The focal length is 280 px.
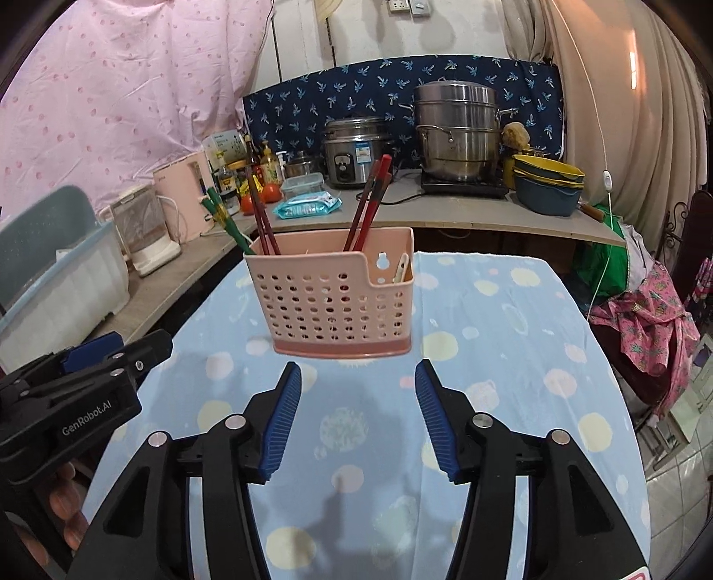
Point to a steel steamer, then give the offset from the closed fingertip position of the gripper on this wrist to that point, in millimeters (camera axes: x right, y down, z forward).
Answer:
[459, 133], offset (288, -513, 522)

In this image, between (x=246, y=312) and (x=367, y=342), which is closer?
(x=367, y=342)

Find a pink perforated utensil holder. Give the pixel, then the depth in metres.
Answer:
(332, 301), 0.299 metres

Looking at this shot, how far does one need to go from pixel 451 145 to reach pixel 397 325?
2.097 ft

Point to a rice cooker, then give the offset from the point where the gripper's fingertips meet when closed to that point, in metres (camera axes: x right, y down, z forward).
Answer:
[351,151], offset (-0.023, -0.533, 0.703)

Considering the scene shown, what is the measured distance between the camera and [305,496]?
207mm

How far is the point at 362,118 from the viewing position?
79.9 cm

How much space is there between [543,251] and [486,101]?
481 millimetres

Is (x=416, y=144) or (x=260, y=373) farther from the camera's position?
(x=416, y=144)

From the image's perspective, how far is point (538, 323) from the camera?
0.35 meters

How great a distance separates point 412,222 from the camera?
639mm

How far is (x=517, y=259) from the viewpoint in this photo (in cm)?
50.0

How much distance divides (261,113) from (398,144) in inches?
26.66

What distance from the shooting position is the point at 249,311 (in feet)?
1.43

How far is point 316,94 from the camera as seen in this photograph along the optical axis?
0.95m

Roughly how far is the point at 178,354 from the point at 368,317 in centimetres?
31.0

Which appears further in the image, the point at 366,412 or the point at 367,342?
the point at 367,342

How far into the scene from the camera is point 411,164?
1.11 m

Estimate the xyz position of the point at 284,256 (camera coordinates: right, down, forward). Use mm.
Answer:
(-75, -44, 270)

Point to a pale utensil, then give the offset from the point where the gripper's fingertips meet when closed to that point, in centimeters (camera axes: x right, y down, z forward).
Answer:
(399, 268), offset (4.9, -7.4, 20.0)

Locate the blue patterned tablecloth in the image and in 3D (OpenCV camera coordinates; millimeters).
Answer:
(490, 357), at (166, 72, 316)

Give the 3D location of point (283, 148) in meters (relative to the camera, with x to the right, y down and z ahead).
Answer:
(-0.367, -0.738, 1.169)
